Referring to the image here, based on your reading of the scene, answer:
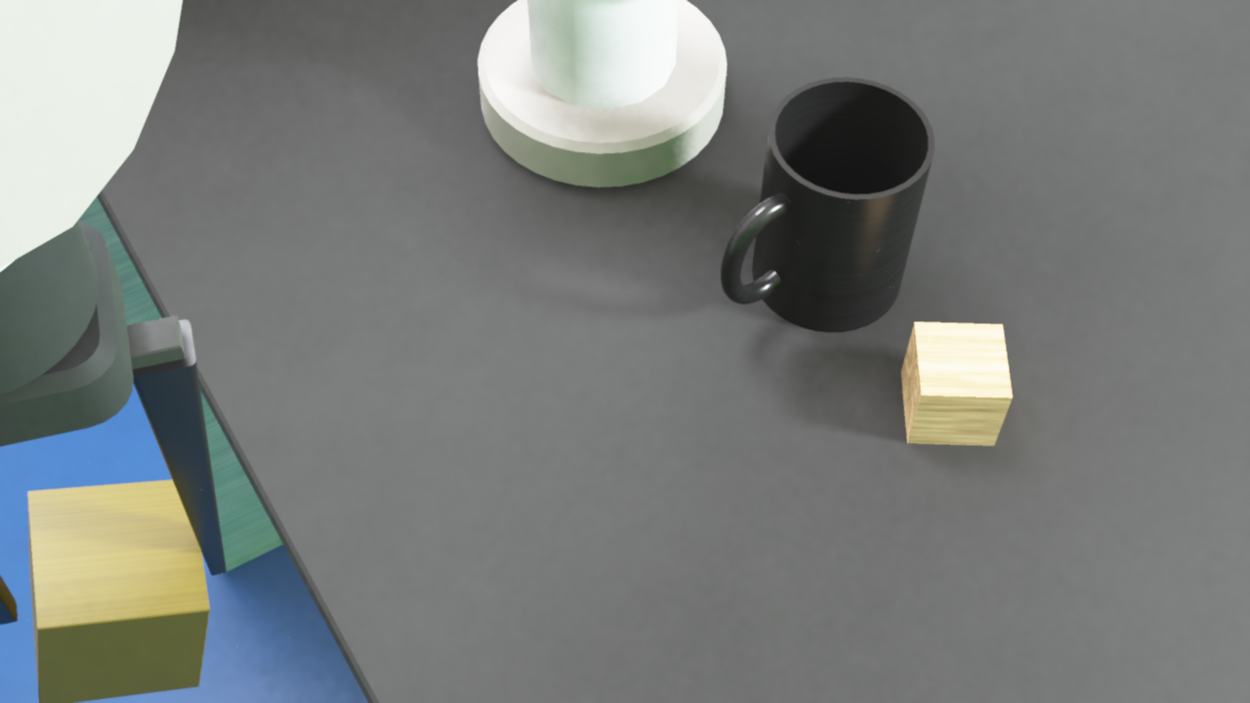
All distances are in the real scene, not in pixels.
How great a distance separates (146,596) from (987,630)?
38.7 cm

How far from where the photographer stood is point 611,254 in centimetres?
83.9

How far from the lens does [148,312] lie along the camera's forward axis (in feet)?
4.06

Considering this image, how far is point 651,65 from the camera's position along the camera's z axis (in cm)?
84.2

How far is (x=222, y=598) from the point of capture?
1.55m

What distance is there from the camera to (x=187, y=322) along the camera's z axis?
0.44 m

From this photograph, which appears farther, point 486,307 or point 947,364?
point 486,307

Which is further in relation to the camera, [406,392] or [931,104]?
[931,104]

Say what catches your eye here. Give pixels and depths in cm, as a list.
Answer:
- mug (828, 233): 74.8 cm
- block (955, 384): 74.1 cm

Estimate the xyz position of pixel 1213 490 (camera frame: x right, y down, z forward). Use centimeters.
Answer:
(28.4, 6.7, 75.8)

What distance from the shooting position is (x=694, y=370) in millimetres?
796

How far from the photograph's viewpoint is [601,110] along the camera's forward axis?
852mm

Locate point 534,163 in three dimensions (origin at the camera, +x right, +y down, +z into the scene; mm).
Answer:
(-49, -103, 861)

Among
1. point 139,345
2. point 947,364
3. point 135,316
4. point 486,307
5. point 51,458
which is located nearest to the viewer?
point 139,345

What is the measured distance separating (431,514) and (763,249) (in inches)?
8.39

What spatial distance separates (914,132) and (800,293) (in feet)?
0.32

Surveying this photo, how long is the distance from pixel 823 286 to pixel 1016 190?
0.16 m

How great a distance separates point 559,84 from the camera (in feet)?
2.79
